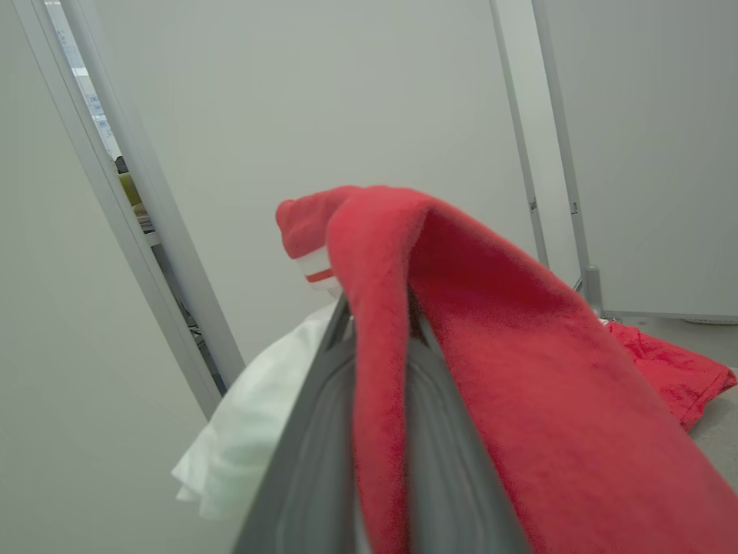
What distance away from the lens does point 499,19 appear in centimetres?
90.0

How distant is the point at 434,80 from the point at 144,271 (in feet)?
2.191

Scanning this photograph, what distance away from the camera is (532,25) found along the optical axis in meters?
0.958

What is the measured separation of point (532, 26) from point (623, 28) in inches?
8.76

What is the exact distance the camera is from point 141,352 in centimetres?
47.5

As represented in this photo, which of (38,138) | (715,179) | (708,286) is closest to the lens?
(38,138)

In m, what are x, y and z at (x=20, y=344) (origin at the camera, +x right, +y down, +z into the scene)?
(-0.374, 0.072, 0.405)

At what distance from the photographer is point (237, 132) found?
0.544 meters

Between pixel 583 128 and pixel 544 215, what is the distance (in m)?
0.284

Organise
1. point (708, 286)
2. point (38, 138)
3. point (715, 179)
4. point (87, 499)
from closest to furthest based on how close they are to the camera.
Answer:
point (38, 138) < point (87, 499) < point (715, 179) < point (708, 286)

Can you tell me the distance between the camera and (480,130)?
0.877m

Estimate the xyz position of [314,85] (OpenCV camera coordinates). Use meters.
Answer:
(-0.092, -0.319, 0.614)

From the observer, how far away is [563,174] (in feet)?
3.586

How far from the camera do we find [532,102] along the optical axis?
3.227 feet

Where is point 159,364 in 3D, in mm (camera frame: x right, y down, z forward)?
(-267, 111, 488)

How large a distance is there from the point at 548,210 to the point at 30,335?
1123 millimetres

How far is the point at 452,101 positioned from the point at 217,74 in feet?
1.675

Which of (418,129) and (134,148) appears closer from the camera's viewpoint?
(134,148)

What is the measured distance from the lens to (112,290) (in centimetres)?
45.4

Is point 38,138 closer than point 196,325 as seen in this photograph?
Yes

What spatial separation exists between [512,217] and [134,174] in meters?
0.837

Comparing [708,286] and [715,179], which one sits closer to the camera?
[715,179]

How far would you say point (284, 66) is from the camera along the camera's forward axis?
1.909ft
